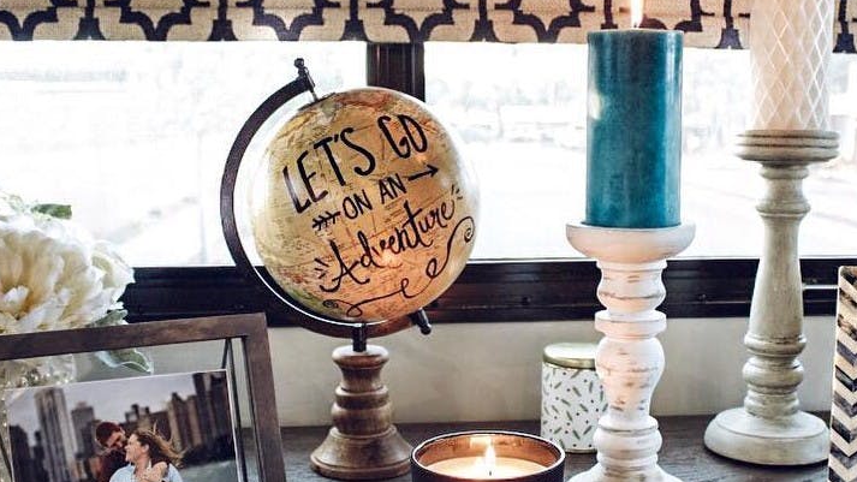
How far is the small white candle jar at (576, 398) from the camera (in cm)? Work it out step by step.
Opposite edges: (574, 342), (572, 453)
Actual span ~ 14.0 cm
Span in the image = sqrt((574 - 572)**2 + (453 - 342)**2) = 111 px
Focal length ~ 1050 px
Distance = focal length * actual span / span in the image = 1050 * 14.0 / 111 = 132.4 cm
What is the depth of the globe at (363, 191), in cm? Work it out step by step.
Opposite edges: (363, 87), (363, 323)
Actual span ~ 24.1 cm
Span in the image = 323 - 87 = 236 px
Distance = focal length * actual span / span in the image = 1050 * 24.1 / 236 = 107.2 cm
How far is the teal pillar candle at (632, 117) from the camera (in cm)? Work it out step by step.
Opposite edges: (635, 28), (632, 229)
Actual span ~ 19.6 cm
Span in the image = sqrt((635 - 632)**2 + (229 - 28)**2) = 201 px
Distance = focal length * actual span / span in the image = 1050 * 19.6 / 201 = 102.4 cm
